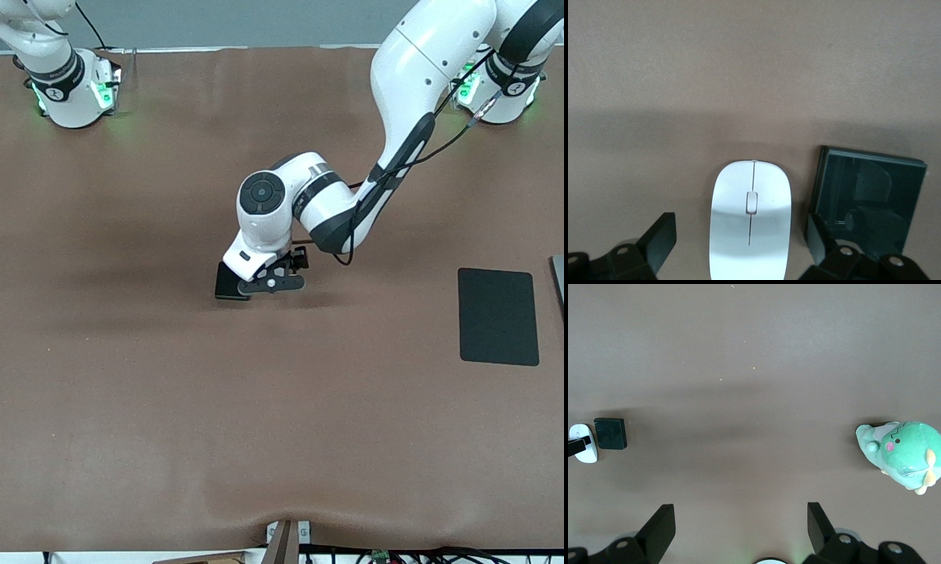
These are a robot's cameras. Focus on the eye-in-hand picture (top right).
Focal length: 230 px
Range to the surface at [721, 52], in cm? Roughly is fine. 16 cm
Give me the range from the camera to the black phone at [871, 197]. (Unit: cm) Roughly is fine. 16 cm
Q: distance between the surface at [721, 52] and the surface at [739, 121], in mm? 49 mm
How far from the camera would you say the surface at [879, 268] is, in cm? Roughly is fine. 10 cm
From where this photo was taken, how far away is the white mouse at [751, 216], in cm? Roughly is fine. 15 cm
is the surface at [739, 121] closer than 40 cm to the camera yes
